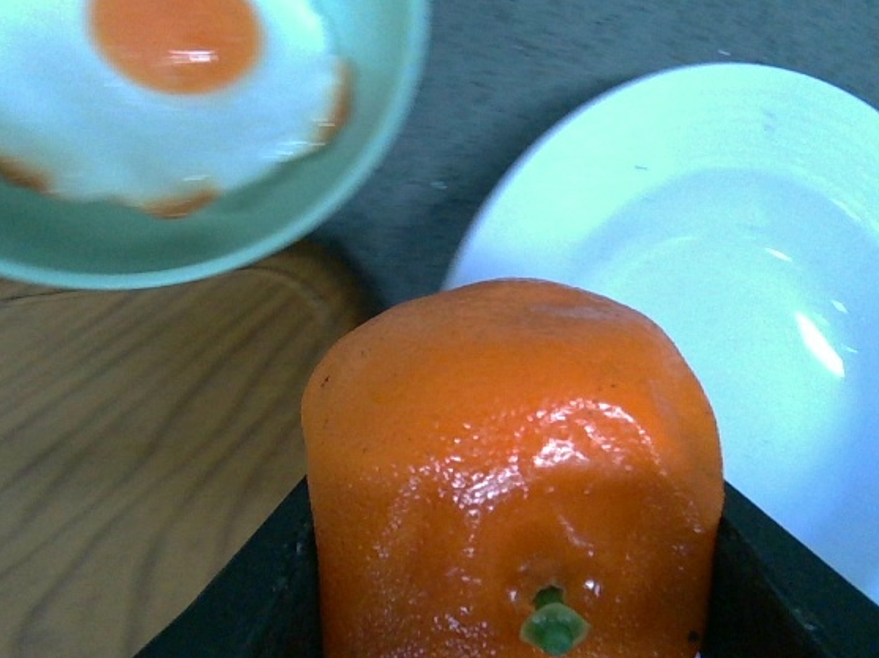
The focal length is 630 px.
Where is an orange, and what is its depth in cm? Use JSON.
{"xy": [512, 512], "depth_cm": 7.4}
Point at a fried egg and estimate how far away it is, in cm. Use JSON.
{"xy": [182, 67], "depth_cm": 15.6}
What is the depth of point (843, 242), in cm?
22.1
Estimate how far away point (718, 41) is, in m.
0.233
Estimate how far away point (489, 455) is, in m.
0.073
